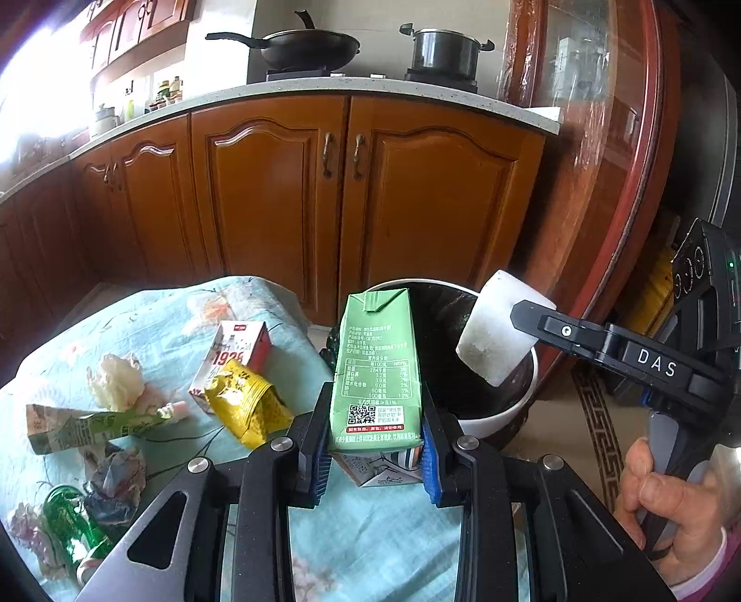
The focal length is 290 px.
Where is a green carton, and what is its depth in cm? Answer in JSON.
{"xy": [378, 365], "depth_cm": 12.1}
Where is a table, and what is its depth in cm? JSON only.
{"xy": [379, 537], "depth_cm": 14.5}
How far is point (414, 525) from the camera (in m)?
0.15
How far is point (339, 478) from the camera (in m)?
0.18
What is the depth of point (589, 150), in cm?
43.2
